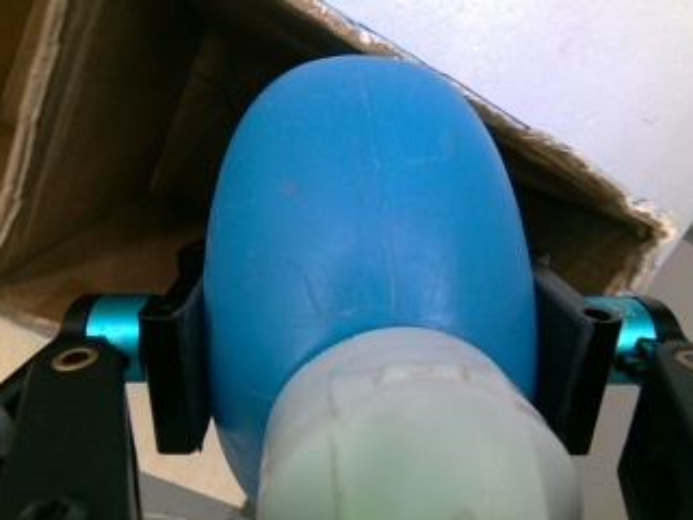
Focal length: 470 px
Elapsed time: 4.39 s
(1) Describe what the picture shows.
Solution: A gripper with black and teal parts holds a blue plastic bottle with a whitish cap over an open cardboard box.
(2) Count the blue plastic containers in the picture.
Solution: There is one blue plastic container.
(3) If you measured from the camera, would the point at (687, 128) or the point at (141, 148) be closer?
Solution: the point at (141, 148)
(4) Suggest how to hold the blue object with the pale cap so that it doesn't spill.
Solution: Keep it upright, grip firmly
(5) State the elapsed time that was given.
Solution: 4.39 s
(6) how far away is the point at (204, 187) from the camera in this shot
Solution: 26.3 cm
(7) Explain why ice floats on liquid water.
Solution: Ice floats because it is less dense than liquid water.
